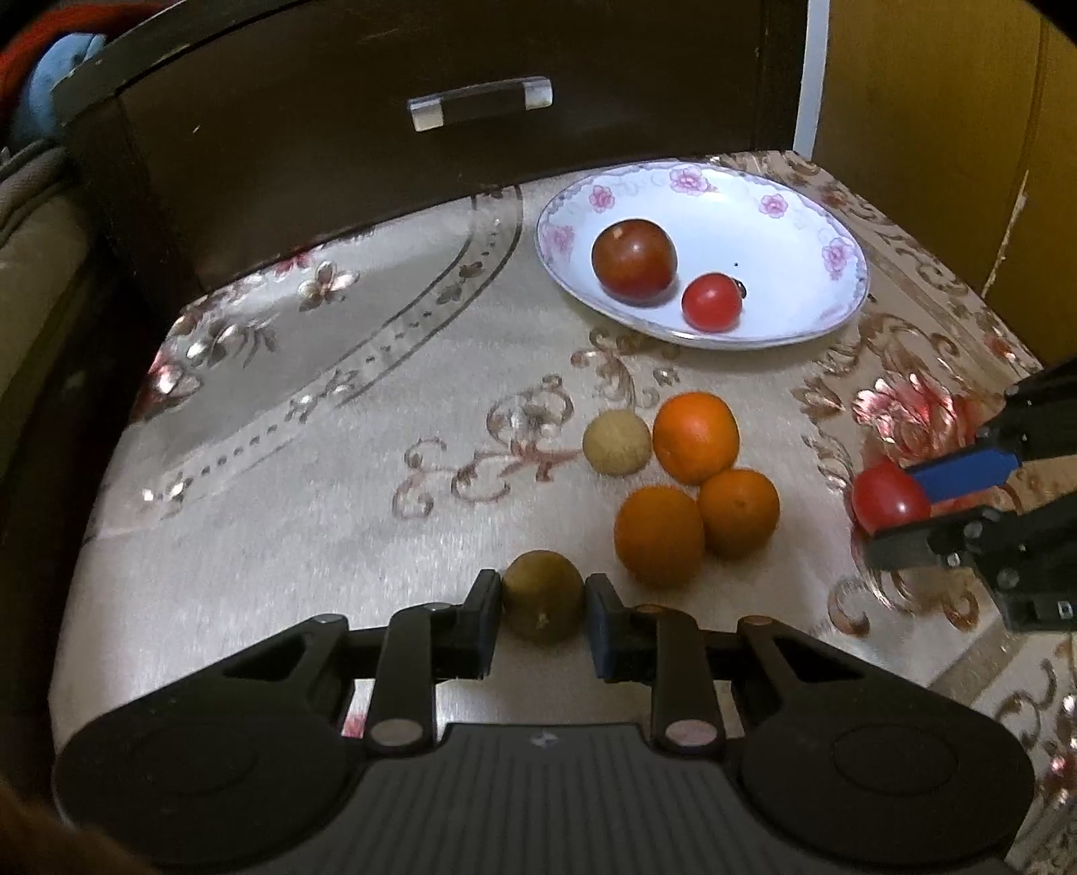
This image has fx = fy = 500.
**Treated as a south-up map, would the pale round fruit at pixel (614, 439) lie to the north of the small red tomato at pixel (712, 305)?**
Yes.

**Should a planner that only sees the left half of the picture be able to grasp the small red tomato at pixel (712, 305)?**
No.

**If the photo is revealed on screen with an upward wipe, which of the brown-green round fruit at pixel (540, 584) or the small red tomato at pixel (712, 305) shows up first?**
The brown-green round fruit.

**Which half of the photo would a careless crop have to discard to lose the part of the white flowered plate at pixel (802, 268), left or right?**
Right.

